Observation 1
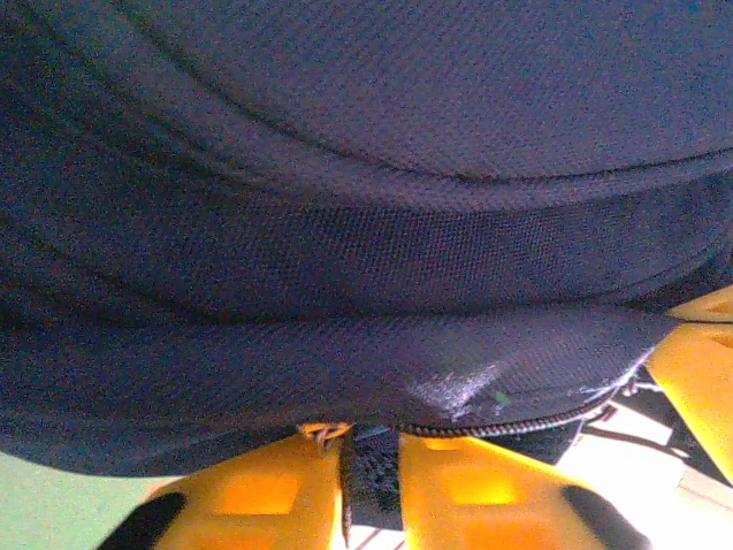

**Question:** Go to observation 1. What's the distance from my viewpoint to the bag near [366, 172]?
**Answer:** 2.5 inches.

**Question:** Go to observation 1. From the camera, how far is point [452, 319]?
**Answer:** 3.0 inches.

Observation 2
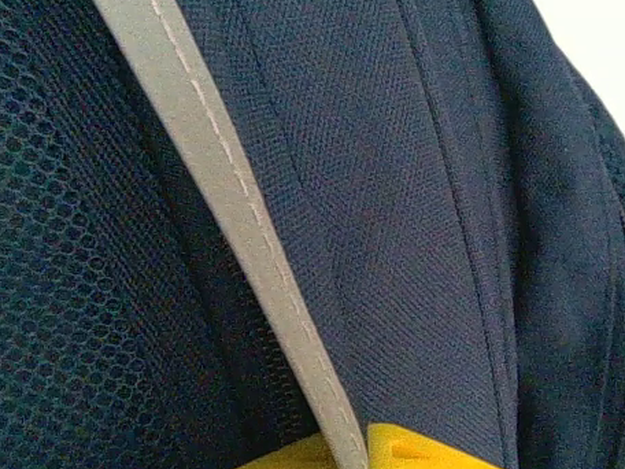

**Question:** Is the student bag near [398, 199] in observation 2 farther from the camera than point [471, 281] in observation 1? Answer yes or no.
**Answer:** Yes.

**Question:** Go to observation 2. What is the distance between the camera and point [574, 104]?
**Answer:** 4.8 inches.

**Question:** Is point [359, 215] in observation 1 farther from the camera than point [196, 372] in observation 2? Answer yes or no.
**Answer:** No.

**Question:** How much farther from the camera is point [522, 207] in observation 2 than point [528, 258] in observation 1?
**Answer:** 1.8 inches.

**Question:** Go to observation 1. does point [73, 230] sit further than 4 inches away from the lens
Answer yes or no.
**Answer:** No.

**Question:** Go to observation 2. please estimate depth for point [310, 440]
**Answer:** 3.3 inches.

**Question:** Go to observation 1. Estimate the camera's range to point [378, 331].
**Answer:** 2.8 inches.

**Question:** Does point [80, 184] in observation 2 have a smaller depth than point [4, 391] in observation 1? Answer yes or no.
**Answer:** No.

